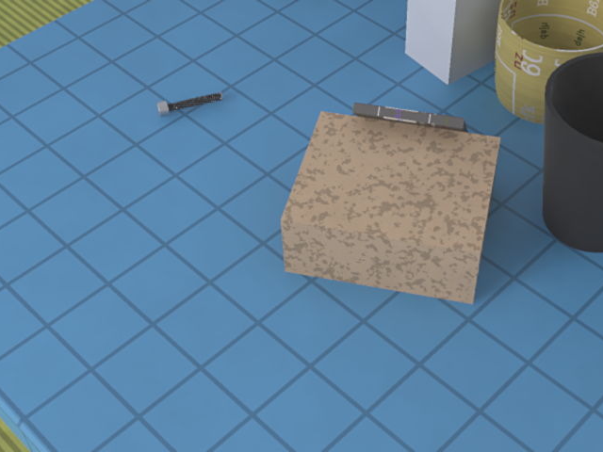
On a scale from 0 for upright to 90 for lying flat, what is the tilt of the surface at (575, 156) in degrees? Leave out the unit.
8
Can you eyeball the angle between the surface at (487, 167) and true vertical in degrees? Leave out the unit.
90
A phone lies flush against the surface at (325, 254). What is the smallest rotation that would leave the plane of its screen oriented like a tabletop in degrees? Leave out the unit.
90
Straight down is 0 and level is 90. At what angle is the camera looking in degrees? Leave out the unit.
42
